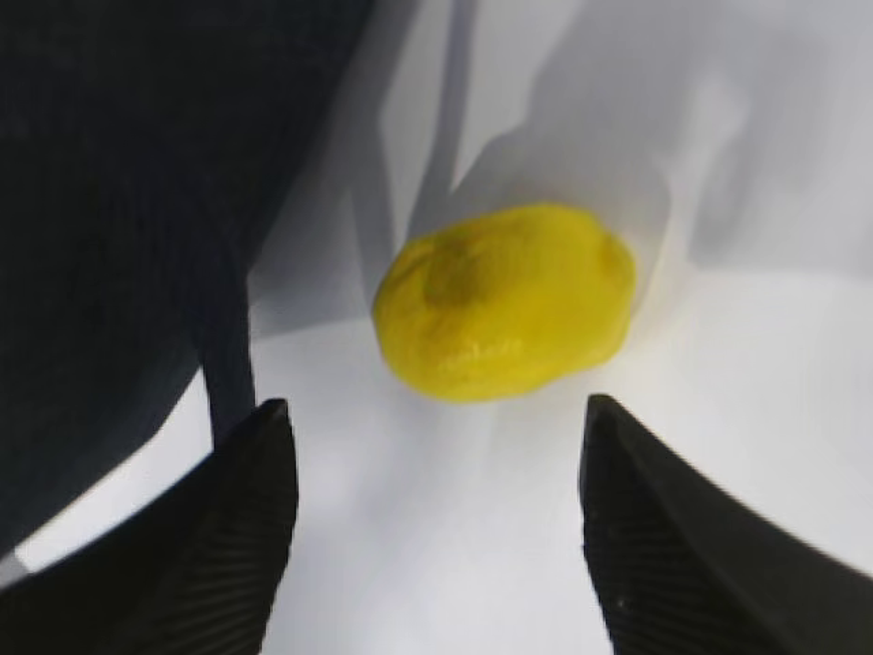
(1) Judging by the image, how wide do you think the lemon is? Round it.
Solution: 5 cm
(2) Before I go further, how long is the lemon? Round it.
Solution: 7 cm
